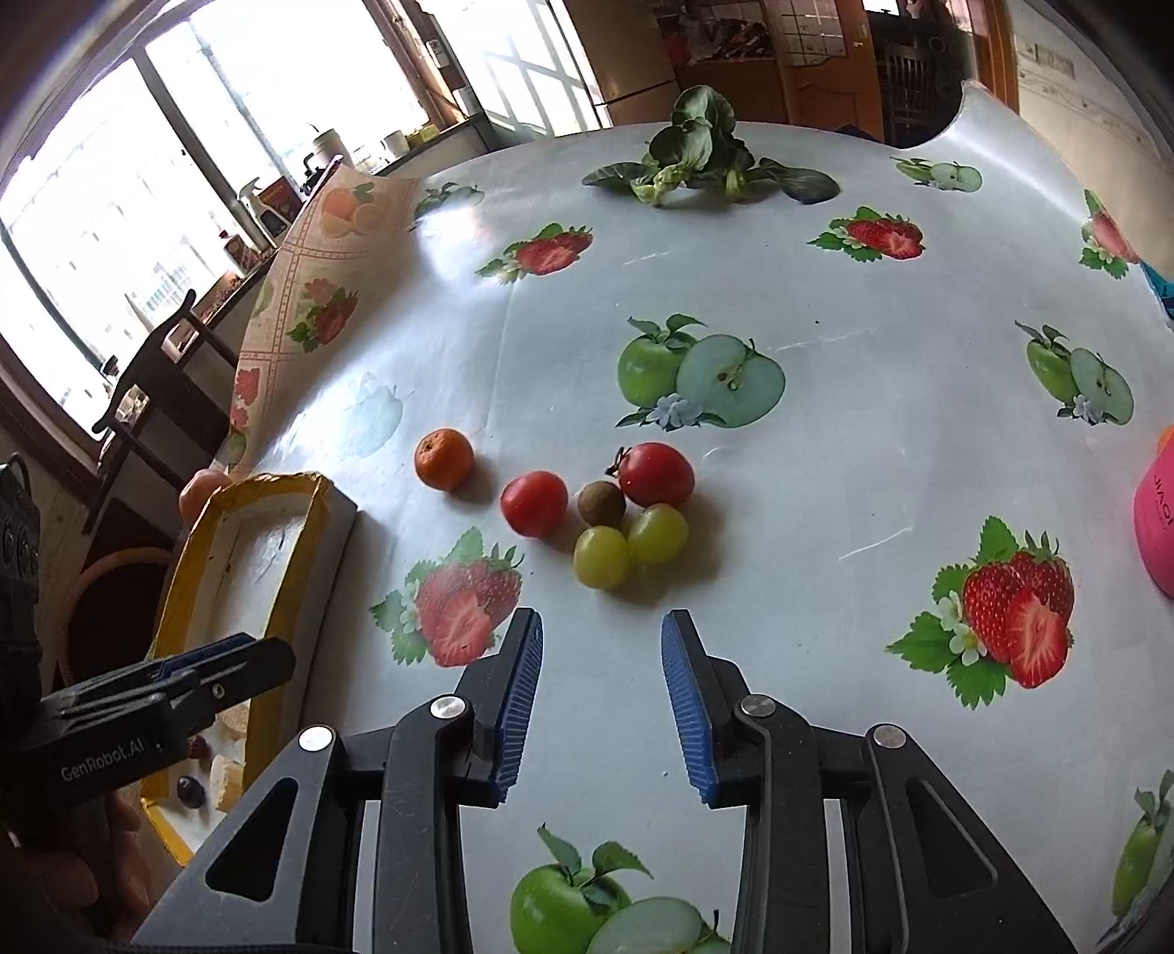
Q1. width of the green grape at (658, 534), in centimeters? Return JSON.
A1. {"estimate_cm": 2.5}

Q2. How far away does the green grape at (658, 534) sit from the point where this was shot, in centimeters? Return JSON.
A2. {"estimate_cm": 17.9}

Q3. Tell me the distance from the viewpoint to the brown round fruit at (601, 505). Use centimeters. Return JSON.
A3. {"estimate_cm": 19.9}

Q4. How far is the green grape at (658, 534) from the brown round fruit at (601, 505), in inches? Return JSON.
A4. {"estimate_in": 1.3}

